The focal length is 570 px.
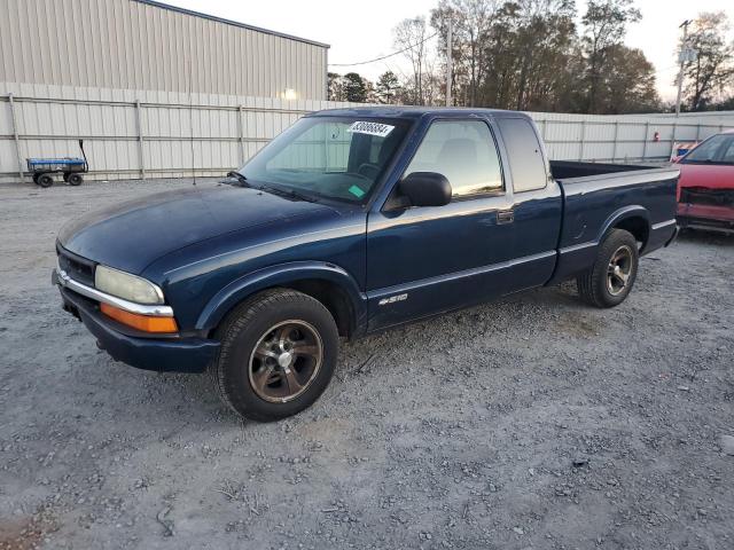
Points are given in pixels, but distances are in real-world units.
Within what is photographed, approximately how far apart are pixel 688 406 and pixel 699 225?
18.5 ft

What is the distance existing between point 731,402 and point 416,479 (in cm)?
223

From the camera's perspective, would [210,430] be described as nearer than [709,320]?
Yes

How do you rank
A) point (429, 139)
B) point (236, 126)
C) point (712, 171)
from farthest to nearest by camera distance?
1. point (236, 126)
2. point (712, 171)
3. point (429, 139)

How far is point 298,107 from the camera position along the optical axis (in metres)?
19.2

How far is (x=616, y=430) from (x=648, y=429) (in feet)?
0.63

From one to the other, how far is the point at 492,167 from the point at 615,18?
5350 centimetres

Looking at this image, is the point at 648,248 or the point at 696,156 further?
the point at 696,156

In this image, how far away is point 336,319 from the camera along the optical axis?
3.63 m

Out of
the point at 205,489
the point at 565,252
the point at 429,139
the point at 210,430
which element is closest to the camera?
the point at 205,489

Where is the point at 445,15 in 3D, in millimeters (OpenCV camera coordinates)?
(6017, -19897, 43906)

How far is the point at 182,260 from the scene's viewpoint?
2.86m

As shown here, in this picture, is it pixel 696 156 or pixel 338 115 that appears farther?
pixel 696 156

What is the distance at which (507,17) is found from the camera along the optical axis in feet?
146

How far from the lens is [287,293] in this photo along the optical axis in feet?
10.4

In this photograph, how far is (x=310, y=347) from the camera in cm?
335

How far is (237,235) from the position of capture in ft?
10.0

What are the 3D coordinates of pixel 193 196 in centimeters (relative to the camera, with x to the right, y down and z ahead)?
(-115, -52, 380)

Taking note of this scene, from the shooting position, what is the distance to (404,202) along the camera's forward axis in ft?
11.8

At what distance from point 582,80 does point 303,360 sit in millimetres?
51952

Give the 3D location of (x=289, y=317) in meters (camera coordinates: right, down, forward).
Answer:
(-0.43, 0.24, 3.15)

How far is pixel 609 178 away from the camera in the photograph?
5133 millimetres

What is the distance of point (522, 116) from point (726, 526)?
3172 mm
